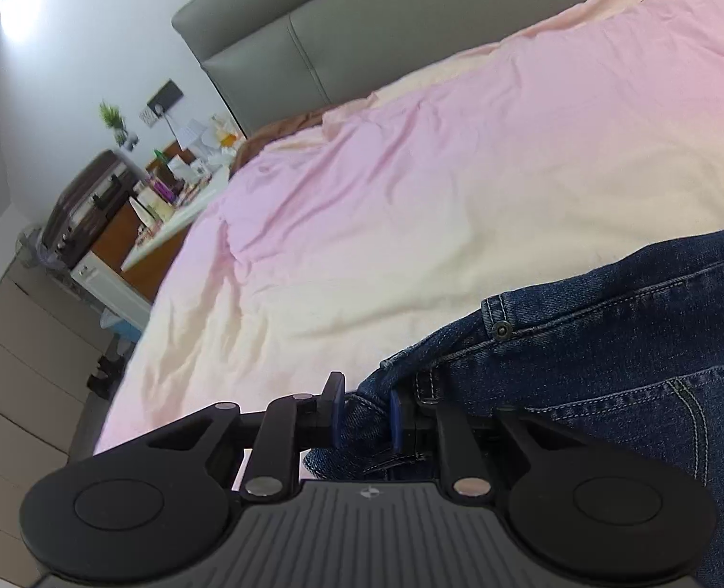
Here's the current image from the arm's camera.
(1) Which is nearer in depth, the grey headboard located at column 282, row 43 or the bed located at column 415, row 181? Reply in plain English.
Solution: Of the grey headboard located at column 282, row 43 and the bed located at column 415, row 181, nearest the camera position is the bed.
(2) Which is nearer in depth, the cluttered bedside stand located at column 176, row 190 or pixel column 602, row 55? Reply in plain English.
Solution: Of the cluttered bedside stand located at column 176, row 190 and pixel column 602, row 55, nearest the camera position is pixel column 602, row 55.
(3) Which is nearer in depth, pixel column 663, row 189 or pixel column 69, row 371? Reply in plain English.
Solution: Of pixel column 663, row 189 and pixel column 69, row 371, nearest the camera position is pixel column 663, row 189.
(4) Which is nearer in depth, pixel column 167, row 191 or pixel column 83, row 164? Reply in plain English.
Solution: Of pixel column 167, row 191 and pixel column 83, row 164, nearest the camera position is pixel column 167, row 191.
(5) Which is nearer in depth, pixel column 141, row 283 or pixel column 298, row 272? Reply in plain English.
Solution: Of pixel column 141, row 283 and pixel column 298, row 272, nearest the camera position is pixel column 298, row 272.
